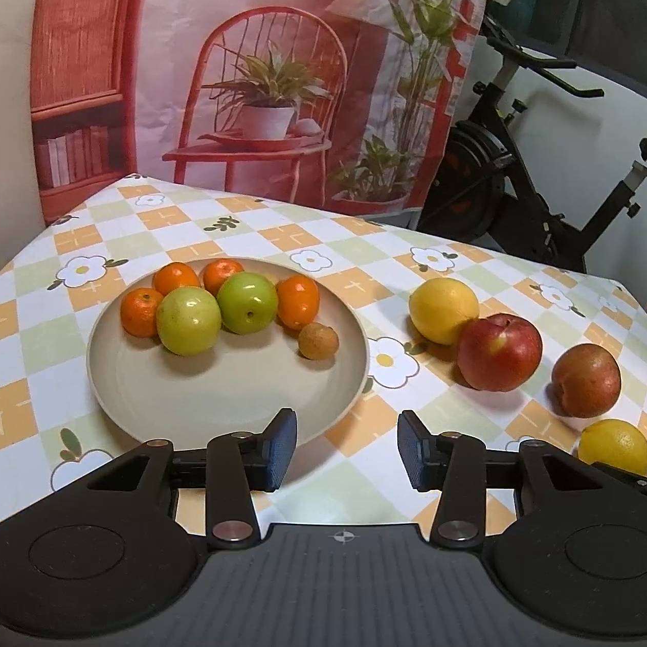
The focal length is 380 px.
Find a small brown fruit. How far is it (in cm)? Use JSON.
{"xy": [316, 338], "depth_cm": 26.5}
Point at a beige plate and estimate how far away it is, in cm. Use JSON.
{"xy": [154, 392], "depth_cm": 22.5}
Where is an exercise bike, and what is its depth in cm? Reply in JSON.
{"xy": [470, 202], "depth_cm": 132.4}
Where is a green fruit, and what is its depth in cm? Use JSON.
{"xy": [188, 317], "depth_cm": 23.1}
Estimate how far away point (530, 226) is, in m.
1.18
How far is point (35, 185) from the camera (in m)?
0.54
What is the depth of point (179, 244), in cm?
37.0
